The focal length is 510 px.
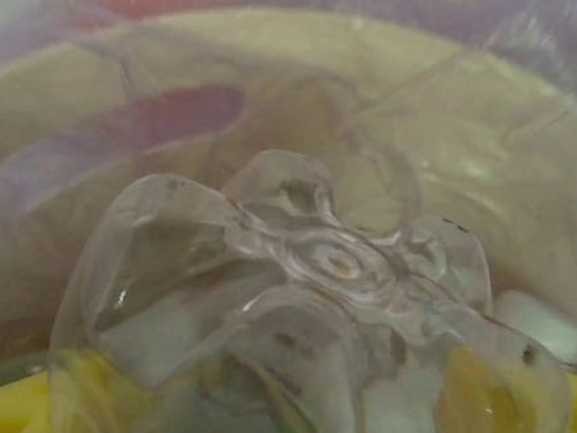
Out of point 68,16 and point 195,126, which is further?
point 195,126

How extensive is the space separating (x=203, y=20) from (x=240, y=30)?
0.013 m

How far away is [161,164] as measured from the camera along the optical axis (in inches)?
7.26

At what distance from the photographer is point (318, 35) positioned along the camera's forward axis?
15.7cm

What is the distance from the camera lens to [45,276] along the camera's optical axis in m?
0.175

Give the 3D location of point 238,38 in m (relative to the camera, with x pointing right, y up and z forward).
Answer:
(-0.015, 0.055, 0.152)

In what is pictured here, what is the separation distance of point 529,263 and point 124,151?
0.523 feet

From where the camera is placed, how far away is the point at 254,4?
148mm

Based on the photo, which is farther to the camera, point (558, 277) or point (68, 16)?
point (558, 277)

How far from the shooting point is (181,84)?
0.514 ft

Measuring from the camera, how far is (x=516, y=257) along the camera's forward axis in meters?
0.208

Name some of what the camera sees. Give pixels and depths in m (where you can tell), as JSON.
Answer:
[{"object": "pink bag", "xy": [395, 29], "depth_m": 0.156}, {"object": "clear plastic bottle", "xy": [297, 317]}]

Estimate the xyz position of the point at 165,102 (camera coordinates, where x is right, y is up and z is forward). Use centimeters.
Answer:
(-3.9, 3.6, 16.0)

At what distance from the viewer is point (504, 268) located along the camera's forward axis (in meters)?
0.214

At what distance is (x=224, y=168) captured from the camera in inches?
8.00

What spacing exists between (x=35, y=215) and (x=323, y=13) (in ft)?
0.354

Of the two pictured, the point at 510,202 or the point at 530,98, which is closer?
the point at 530,98

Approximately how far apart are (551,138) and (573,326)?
7.8 cm
